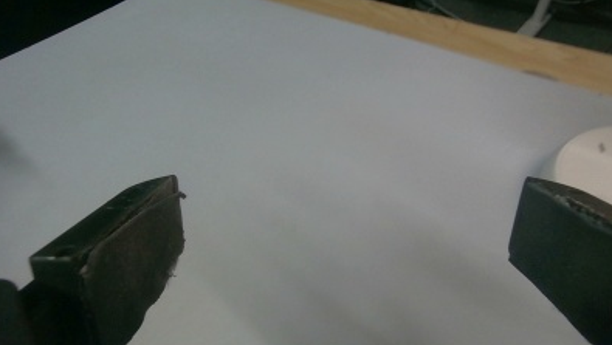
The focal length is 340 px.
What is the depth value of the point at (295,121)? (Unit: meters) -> 0.299 meters
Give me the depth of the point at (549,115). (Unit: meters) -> 0.269 meters
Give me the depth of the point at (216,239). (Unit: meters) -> 0.234 meters
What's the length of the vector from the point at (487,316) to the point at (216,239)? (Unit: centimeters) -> 17.3 centimeters
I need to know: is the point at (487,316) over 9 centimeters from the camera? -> yes
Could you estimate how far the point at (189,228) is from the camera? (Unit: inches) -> 9.5 inches
